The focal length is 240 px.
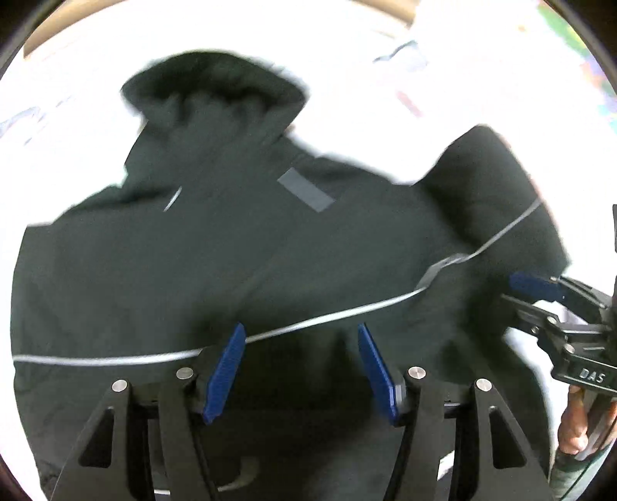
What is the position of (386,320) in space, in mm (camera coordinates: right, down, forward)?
(68, 46, 185)

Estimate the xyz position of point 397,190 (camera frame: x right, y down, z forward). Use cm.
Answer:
(11.7, -9.2, 27.4)

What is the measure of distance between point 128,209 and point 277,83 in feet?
0.86

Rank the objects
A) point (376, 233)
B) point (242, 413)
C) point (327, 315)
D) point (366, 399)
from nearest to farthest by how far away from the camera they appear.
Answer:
point (242, 413), point (366, 399), point (327, 315), point (376, 233)

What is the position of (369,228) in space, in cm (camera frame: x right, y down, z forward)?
(6.6, -3.5, 23.2)

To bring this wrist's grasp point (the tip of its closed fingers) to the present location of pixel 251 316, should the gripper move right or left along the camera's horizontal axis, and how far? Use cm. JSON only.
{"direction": "left", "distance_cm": 3.6}

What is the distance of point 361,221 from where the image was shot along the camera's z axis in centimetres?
23.4

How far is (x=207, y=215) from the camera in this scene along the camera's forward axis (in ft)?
0.64

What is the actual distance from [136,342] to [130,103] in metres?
0.28

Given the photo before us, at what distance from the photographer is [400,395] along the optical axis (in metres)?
0.07

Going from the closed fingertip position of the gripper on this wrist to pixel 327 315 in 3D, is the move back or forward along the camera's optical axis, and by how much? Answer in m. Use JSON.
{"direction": "forward", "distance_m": 0.046}

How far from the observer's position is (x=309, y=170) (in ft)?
0.81

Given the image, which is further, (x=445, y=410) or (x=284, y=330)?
(x=284, y=330)

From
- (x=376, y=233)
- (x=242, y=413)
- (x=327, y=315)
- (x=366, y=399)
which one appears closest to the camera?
(x=242, y=413)

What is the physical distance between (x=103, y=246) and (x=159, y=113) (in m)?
0.18

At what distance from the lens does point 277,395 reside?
0.450 feet

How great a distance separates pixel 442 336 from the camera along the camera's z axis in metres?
0.19

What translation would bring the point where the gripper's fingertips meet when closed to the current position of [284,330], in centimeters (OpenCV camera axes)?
(-1.4, 1.2, 3.2)

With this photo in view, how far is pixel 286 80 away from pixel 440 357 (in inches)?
15.28

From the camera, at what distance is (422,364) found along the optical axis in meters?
0.17

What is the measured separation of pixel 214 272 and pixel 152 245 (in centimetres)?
6.0

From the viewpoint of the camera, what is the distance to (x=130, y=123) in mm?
272

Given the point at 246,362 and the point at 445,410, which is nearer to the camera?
the point at 445,410

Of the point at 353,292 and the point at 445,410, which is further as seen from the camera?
the point at 353,292

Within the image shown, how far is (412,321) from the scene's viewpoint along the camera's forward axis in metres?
0.19

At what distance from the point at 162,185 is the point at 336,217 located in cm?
17.2

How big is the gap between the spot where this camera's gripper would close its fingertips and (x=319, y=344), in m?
0.04
